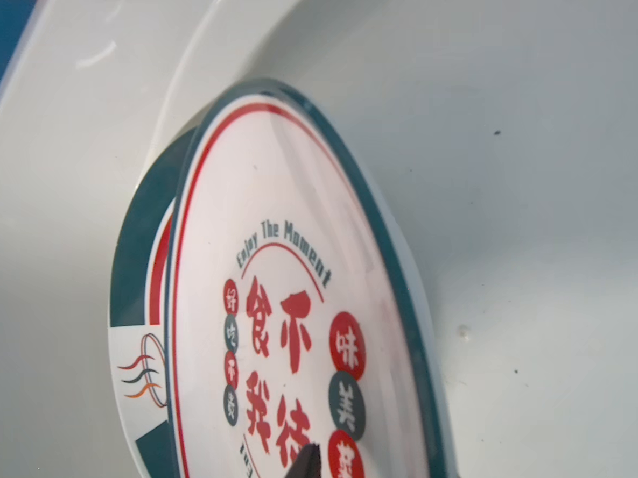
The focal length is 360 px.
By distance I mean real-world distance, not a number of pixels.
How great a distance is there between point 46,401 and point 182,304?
0.112m

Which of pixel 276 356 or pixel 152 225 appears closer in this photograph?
pixel 276 356

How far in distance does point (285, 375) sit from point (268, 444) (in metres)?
0.033

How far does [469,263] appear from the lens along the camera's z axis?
0.444ft

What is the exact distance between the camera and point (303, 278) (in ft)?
0.383

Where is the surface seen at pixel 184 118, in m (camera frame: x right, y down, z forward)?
(-0.068, -0.059, 0.205)

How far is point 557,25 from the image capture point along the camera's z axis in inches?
4.58

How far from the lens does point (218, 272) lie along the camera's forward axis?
166 millimetres

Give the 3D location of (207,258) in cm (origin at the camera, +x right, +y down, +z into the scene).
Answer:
(-4.8, 0.9, 17.2)

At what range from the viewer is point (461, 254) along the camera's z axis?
137 millimetres

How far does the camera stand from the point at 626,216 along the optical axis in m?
0.103

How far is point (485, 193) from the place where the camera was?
0.431 feet

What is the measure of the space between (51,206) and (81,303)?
0.059m

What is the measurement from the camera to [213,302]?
0.171 m

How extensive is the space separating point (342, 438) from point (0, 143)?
205mm

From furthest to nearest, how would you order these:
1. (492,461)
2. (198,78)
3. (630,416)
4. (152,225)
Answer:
(152,225)
(198,78)
(492,461)
(630,416)

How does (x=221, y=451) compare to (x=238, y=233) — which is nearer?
(x=238, y=233)

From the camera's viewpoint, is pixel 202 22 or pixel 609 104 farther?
pixel 202 22

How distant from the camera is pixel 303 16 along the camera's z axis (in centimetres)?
16.2

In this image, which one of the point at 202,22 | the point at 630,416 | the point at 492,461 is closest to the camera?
the point at 630,416

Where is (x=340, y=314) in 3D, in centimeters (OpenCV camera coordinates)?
(0.7, 2.0, 10.2)

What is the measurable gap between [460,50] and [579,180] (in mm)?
65

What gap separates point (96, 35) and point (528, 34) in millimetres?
166
